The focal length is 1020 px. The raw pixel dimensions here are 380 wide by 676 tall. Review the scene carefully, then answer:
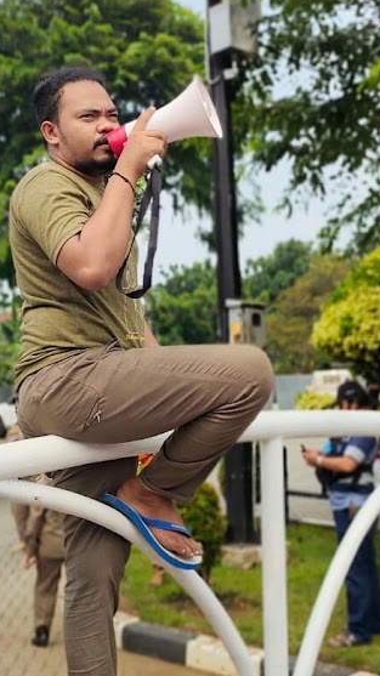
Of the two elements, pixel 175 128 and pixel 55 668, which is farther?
pixel 55 668

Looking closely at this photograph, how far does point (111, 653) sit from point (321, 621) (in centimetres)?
55

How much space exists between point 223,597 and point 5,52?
15590 millimetres

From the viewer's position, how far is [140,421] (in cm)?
185

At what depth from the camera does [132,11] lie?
68.1 ft

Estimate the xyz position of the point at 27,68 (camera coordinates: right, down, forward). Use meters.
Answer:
(-3.12, -5.17, 19.41)

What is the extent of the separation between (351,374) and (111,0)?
46.5 feet

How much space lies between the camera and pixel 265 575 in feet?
7.28

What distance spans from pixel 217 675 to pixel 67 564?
438 centimetres

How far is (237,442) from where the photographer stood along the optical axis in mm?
2058

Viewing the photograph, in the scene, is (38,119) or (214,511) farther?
(214,511)

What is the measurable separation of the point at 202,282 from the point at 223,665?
28271 mm

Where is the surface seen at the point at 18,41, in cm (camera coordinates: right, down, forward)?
(-341, -590, 2011)

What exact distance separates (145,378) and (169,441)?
0.52 feet

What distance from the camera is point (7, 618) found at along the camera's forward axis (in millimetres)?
7808

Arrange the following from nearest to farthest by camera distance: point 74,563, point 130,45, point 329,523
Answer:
point 74,563, point 329,523, point 130,45

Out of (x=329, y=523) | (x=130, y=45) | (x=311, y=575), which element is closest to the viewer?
(x=311, y=575)

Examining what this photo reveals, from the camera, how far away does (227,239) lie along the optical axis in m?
9.05

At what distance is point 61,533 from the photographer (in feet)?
21.2

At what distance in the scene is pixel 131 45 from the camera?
781 inches

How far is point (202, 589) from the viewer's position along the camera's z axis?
6.54ft

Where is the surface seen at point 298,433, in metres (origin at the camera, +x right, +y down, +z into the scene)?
(0.23, 0.20, 2.20)

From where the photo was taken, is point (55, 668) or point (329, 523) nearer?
point (55, 668)
